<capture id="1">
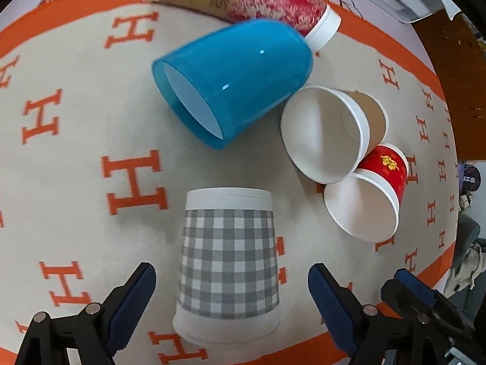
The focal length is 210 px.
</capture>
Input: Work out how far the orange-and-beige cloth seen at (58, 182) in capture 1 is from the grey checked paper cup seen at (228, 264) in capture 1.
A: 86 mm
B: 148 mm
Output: B
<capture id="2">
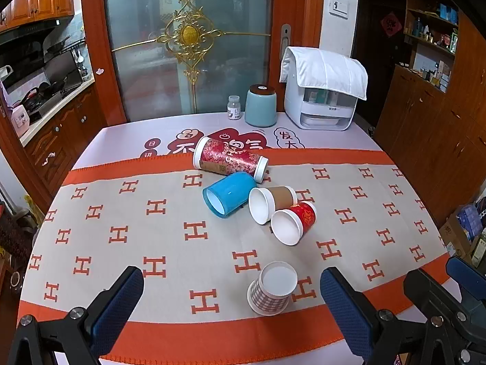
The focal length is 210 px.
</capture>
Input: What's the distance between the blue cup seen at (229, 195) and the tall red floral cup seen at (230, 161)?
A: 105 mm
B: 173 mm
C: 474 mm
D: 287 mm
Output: A
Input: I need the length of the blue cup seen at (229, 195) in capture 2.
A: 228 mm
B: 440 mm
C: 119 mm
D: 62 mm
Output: C
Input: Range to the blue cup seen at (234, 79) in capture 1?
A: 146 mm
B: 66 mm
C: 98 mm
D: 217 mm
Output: C
